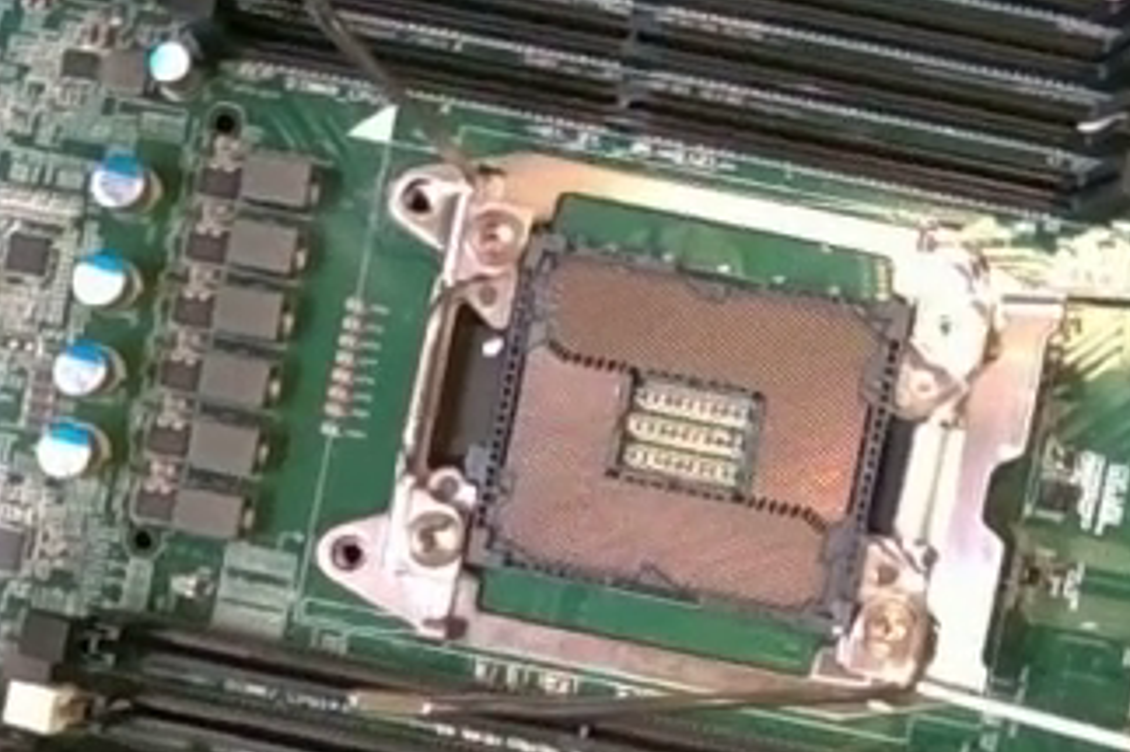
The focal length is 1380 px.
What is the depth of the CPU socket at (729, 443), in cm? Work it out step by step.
Real size ≈ 8.6 cm
Edge pixels: (419, 382), (985, 494)
Apparent size = √((985 − 419)² + (494 − 382)²) = 577 px
Depth = focal length × real size / apparent size = 1380 × 8.6 / 577 = 20.6 cm
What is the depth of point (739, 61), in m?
0.21
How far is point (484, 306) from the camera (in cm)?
21.3
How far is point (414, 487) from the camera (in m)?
0.21
